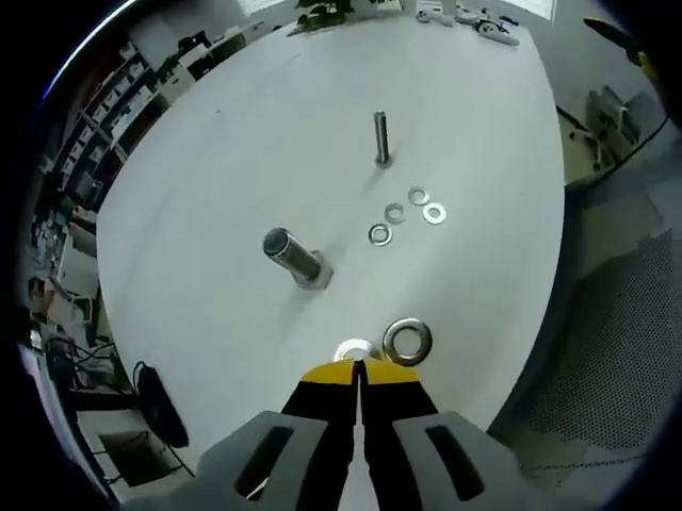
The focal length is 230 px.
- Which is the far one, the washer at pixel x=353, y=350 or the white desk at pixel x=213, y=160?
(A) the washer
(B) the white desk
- (B) the white desk
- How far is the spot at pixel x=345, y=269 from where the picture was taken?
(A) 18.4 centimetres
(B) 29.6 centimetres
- (A) 18.4 centimetres
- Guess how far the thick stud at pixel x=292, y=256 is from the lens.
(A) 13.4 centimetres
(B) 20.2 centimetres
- (A) 13.4 centimetres
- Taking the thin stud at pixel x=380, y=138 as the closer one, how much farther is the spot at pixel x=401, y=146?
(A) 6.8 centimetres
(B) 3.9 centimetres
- (B) 3.9 centimetres
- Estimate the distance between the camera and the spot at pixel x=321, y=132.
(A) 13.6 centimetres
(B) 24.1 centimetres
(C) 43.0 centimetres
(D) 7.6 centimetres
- (B) 24.1 centimetres
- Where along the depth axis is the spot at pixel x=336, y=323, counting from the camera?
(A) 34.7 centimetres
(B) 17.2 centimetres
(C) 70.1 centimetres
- (B) 17.2 centimetres
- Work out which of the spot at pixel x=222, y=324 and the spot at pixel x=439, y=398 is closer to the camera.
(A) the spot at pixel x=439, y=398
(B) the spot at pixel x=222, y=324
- (A) the spot at pixel x=439, y=398
